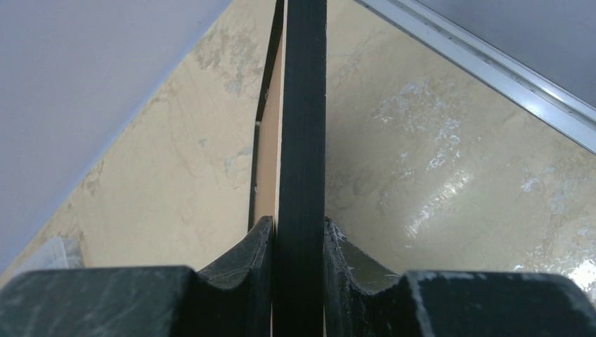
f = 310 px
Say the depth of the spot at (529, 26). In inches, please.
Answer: Approx. 14 inches.
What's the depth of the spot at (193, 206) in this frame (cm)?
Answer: Approx. 51 centimetres.
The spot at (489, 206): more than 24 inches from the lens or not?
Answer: No.
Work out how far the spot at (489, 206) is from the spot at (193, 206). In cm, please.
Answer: Approx. 43 centimetres.
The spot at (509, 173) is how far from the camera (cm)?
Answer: Approx. 34 centimetres.
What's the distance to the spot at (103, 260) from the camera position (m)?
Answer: Approx. 0.56 metres.
